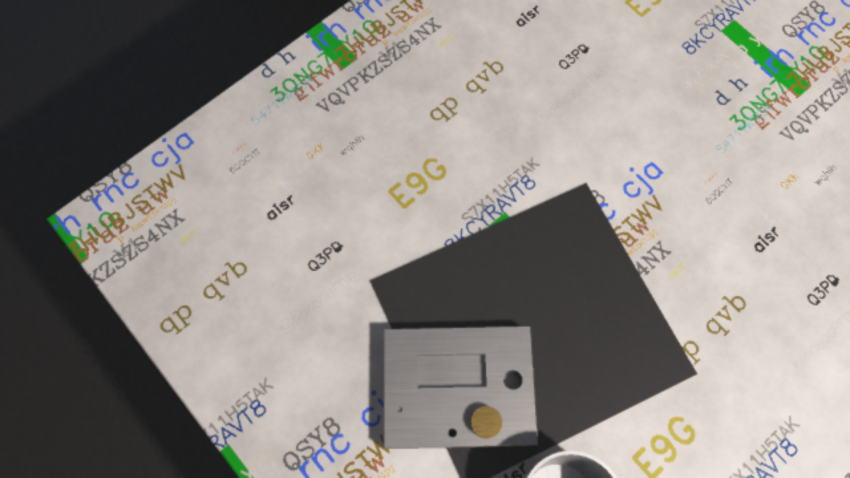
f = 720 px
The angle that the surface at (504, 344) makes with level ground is 0°.
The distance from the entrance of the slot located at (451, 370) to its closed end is 0.3 inches.
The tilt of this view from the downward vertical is 18°.
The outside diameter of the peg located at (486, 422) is 1.2 inches.
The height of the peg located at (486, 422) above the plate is 0.5 inches.
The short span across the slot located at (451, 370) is 1.3 inches.
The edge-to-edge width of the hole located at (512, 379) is 0.8 inches.
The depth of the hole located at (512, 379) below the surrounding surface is 1.0 inches.
